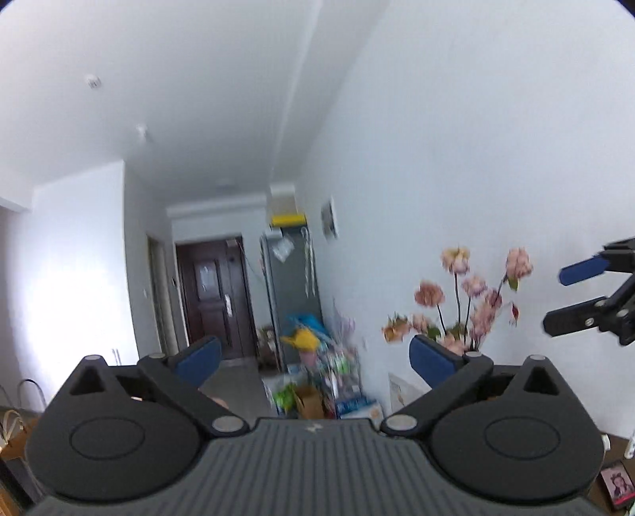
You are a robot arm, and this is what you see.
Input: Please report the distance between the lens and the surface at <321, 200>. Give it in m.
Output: 2.777
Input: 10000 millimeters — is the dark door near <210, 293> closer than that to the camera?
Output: yes
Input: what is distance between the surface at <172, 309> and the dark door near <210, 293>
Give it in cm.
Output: 81.2
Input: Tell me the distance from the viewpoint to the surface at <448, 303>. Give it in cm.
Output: 114.6
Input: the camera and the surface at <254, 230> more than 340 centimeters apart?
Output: yes
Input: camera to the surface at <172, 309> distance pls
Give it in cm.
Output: 400.6
